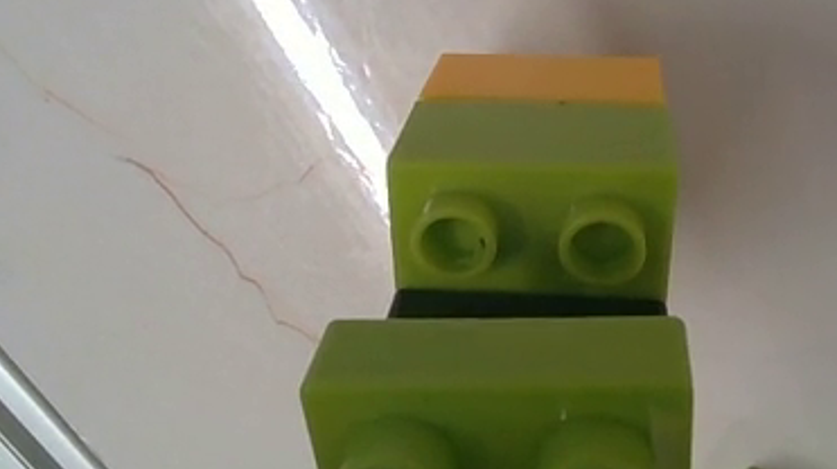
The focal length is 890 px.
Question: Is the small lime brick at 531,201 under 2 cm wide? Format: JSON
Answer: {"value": false}

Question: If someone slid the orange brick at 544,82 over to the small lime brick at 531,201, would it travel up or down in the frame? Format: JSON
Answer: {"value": "down"}

